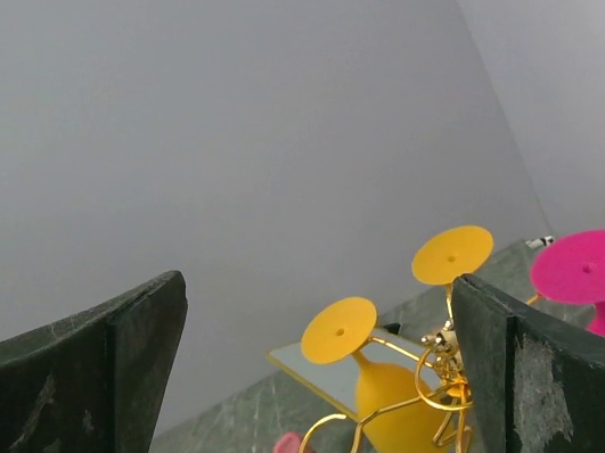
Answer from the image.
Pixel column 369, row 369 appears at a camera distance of 0.408m.
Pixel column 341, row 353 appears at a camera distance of 0.368m.
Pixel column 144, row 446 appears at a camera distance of 0.120m.
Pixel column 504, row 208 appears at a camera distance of 0.780m.
